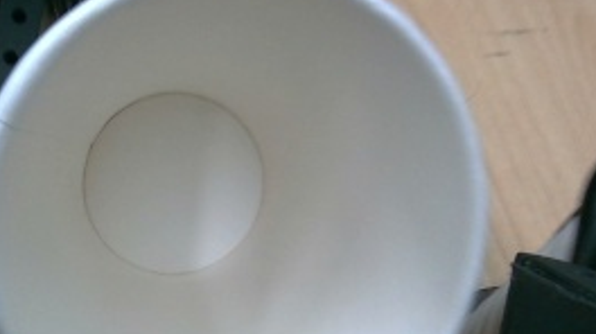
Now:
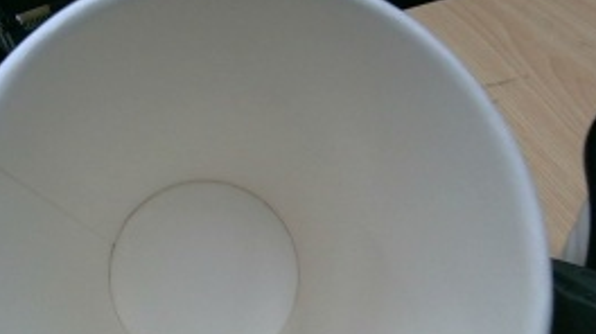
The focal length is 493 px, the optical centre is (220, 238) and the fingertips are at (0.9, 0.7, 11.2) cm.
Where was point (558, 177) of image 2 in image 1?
[544, 152]
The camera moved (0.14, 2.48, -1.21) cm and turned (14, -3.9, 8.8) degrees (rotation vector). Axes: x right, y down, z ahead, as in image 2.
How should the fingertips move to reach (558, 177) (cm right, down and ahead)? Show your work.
Same point in image 1: (544, 152)
Lens distortion: small
With the camera's turn undone = (544, 152) rotated by (-14, 3.9, -8.8) degrees = (577, 220)
Parallax in y = 220 - 177 = 43 px
Pixels from centre = 220 - 238 = -18 px
Depth = (focal length × move down - pixels from centre × move ahead) / parallax = (493 × 2.48 - (-18) × (-1.21)) / 43 = (1222.64 - 21.78) / 43 = 1200.86 / 43 = 27.9 cm
Right of the camera ≈ 19.4 cm
Down from the camera ≈ -3.5 cm
Offset = (right, down, depth) - fingertips = (19.4, -3.5, 27.9) - (0.9, 0.7, 11.2) = (18.5, -4.2, 16.7) cm
Between the fingers? no
